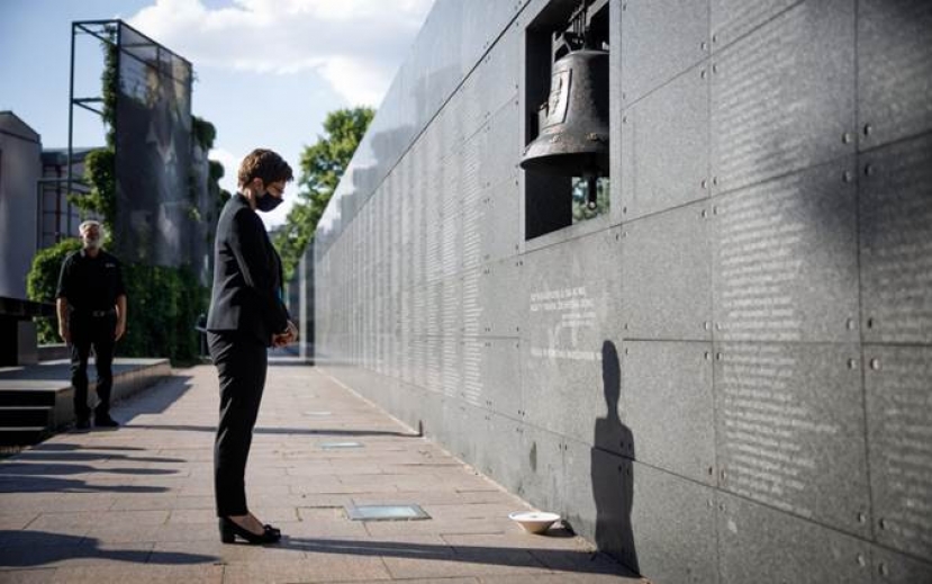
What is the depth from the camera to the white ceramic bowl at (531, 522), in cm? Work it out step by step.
Edges: (508, 517), (560, 517)
Physical size across the view ~ 26.1 cm
Apparent size = 560 - 508 = 52 px
Focal length ~ 970 px
Distance = focal length * physical size / apparent size = 970 * 26.1 / 52 = 486.9 cm
